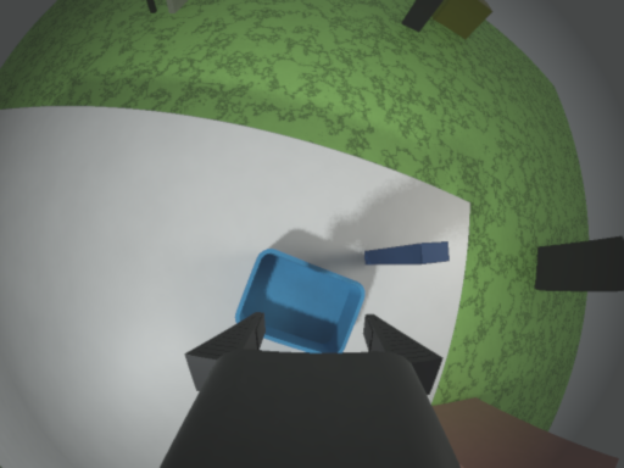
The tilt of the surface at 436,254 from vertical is 90°.
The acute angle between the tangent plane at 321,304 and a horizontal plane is 0°.
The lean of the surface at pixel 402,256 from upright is 0°.
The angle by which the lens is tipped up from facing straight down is 13°.
